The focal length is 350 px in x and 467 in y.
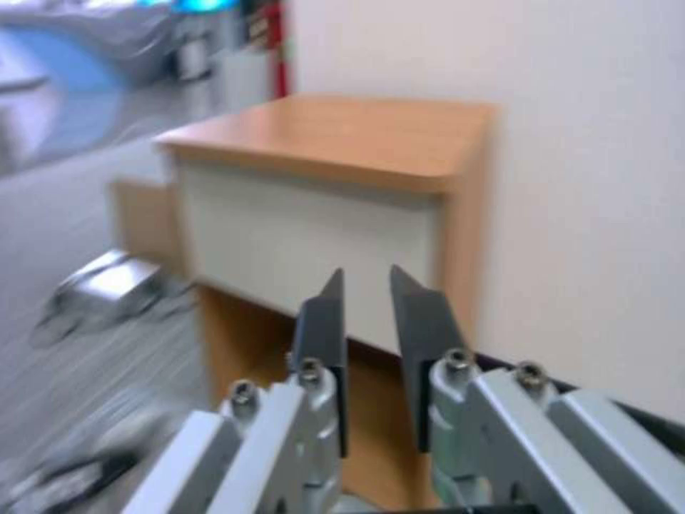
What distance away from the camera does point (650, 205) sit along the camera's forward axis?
55.1 centimetres

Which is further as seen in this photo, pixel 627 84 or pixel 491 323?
pixel 491 323

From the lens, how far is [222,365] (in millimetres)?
623

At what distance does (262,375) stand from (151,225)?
2.259 feet

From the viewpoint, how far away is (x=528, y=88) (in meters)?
0.573

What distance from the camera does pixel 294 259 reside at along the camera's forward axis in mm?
462

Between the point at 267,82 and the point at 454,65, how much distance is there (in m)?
0.655

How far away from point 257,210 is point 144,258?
2.789ft

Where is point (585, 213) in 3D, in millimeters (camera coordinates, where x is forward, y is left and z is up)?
(595, -417, 58)

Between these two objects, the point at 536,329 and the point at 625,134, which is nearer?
the point at 625,134

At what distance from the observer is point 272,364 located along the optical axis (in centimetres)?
70.5

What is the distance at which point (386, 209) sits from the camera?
0.360 metres

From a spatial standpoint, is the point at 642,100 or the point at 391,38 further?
the point at 391,38

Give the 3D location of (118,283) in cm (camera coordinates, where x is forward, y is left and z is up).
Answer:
(103.0, 67.1, -5.8)

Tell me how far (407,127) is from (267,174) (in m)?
0.190

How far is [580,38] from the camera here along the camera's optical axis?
1.711 feet

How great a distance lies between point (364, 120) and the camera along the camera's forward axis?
50.0 cm
